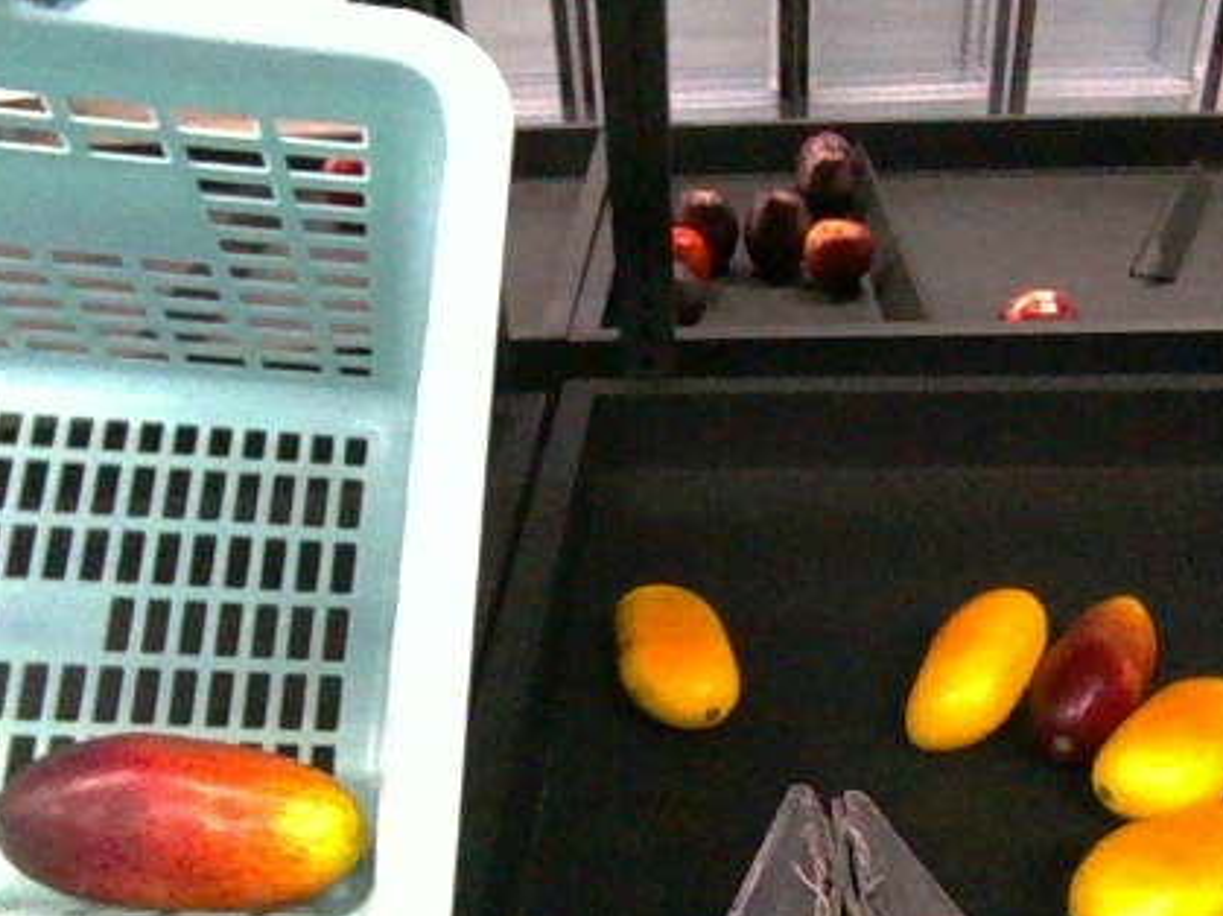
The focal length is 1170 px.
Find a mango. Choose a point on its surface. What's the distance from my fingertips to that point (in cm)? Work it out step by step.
Where the fingertips would meet: pixel (822, 832), depth ~ 10.0 cm
Mango: pixel (167, 821), depth ~ 36.5 cm
Forward = object depth - fingertip depth = 36.5 - 10.0 = 26.5 cm
Right of the fingertips ~ -18.6 cm
Down from the fingertips ~ 5.6 cm
Straight-line distance = sqrt(forward**2 + right**2 + down**2) = sqrt(26.5**2 + (-18.6)**2 + 5.6**2) = 32.9 cm
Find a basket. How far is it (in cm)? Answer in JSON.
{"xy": [150, 252], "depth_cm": 39.3}
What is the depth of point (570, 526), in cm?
79.1
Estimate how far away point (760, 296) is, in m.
1.18
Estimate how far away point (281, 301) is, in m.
0.42
